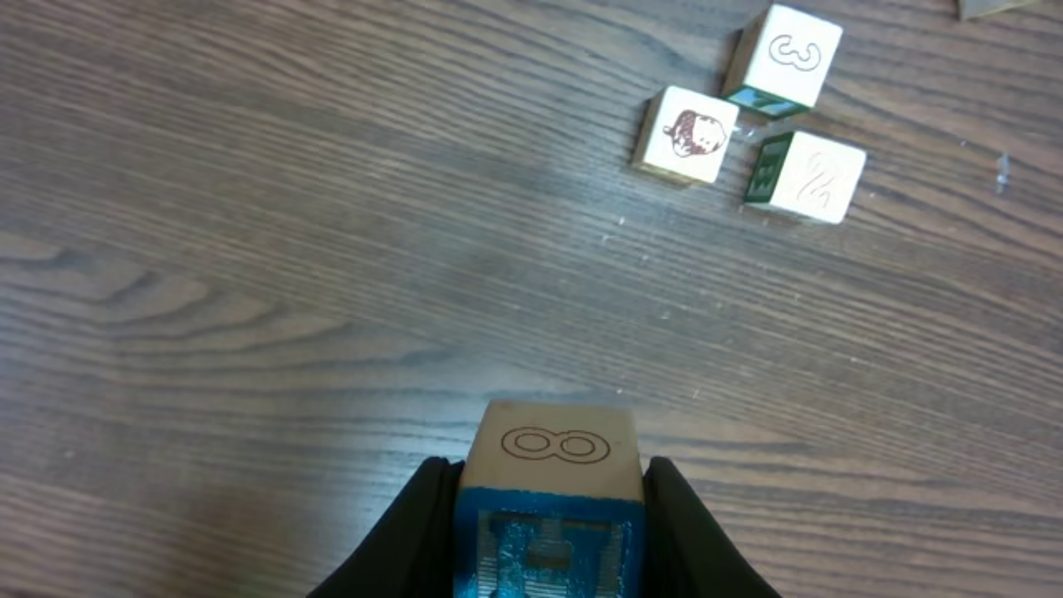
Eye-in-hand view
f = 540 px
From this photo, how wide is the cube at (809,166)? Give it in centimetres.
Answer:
3.9 cm
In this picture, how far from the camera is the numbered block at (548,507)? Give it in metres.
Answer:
0.077 m
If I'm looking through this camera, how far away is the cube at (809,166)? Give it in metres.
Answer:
0.209 m
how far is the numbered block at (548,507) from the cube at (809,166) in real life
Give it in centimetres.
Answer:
18.8 cm
